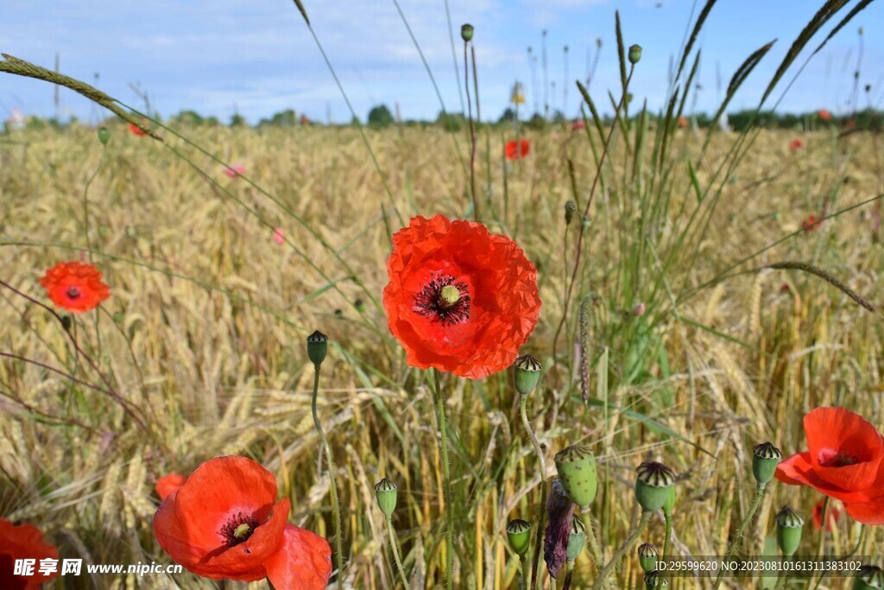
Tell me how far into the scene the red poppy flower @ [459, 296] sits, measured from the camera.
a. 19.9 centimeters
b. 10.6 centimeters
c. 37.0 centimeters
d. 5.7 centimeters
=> c
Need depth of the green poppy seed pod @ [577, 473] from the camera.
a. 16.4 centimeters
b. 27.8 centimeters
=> b
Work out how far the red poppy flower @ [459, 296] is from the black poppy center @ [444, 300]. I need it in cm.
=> 0.9 centimeters
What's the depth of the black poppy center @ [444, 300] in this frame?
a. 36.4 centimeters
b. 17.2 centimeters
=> a
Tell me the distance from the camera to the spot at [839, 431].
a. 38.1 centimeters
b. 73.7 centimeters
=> a
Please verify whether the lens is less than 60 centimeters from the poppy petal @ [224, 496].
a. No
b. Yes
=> b
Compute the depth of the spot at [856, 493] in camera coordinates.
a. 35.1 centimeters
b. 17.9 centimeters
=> a
